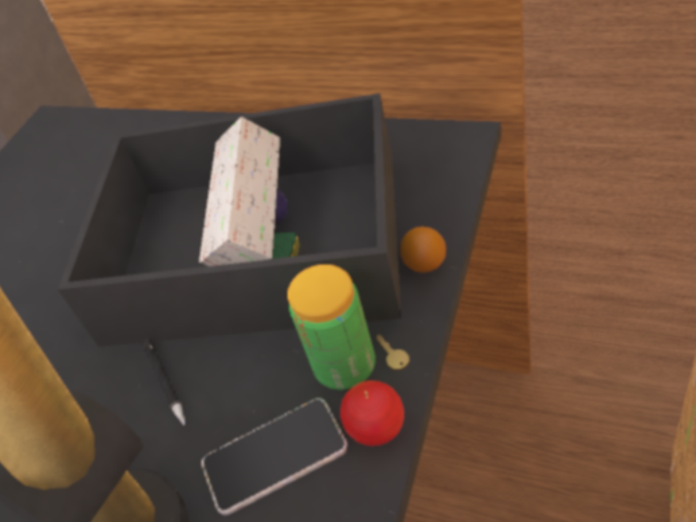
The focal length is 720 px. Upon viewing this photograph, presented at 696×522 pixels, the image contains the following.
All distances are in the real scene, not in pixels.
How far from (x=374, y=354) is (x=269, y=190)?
0.837ft

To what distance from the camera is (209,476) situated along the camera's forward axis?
2.584 feet

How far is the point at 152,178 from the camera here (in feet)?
3.64

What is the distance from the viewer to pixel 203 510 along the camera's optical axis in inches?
30.42

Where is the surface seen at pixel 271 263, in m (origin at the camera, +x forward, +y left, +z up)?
(0.824, 0.088, -0.002)

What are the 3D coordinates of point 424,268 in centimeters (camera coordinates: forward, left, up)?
(90.3, -9.3, -0.8)

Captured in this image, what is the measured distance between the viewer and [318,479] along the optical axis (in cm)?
77.4

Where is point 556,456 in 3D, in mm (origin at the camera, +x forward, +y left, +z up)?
(1711, -466, -437)

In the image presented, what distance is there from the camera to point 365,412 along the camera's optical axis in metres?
0.75

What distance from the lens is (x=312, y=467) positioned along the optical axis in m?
0.78

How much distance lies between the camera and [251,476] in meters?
0.78

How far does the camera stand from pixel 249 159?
0.95 metres

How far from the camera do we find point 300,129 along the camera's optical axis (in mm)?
1037
